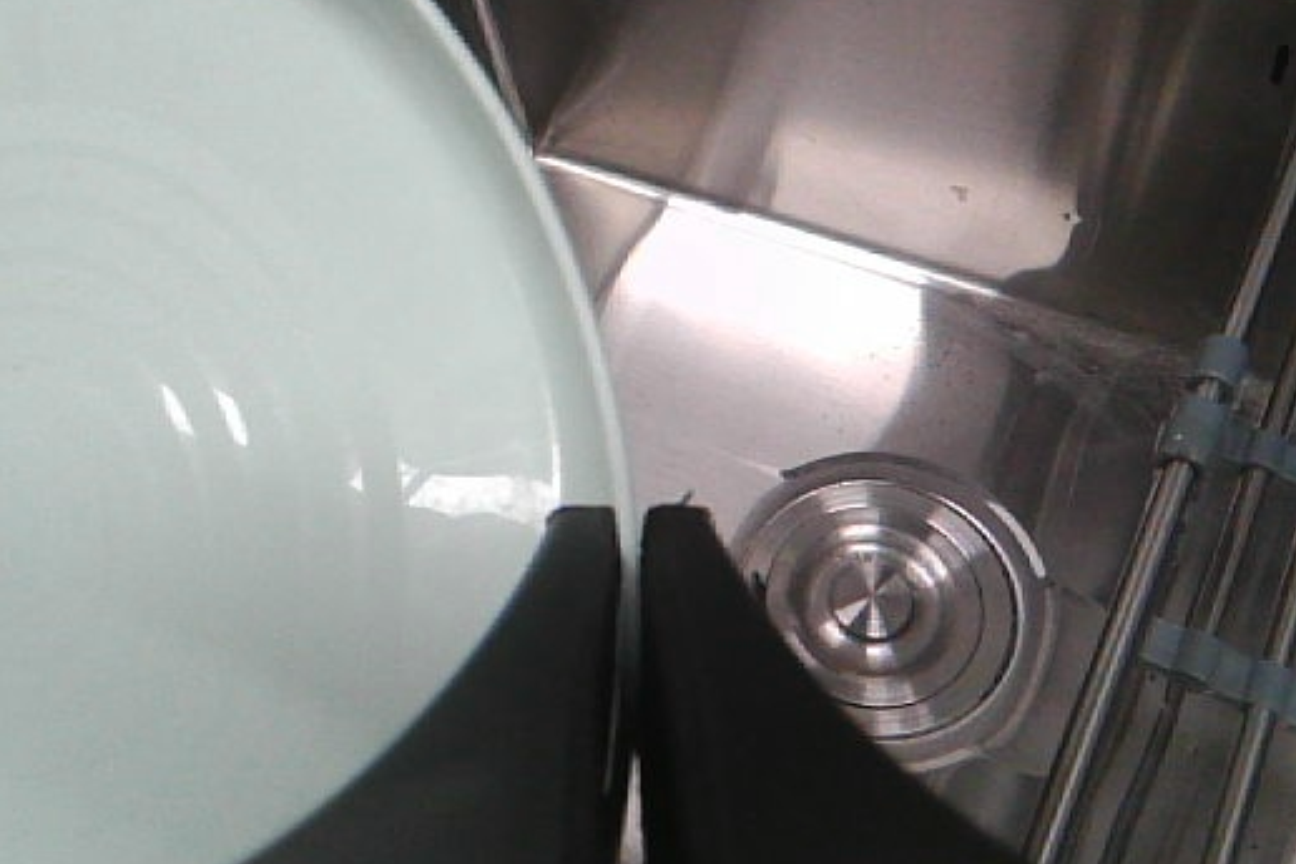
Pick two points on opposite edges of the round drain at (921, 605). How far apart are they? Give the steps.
Real size ≈ 13.6 cm
Endpoints: (798, 467), (1022, 719)
Size in the image = √((1022 − 798)² + (719 − 467)²) = 337 px
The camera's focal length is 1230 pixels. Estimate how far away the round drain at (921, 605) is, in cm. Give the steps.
Depth = focal length × real size / size in the image = 1230 × 13.6 / 337 = 49.6 cm
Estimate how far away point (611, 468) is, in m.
0.14
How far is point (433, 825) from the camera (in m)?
0.07
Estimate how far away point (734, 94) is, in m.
0.58
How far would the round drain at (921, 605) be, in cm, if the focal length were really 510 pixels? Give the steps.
Depth = focal length × real size / size in the image = 510 × 13.6 / 337 = 20.6 cm
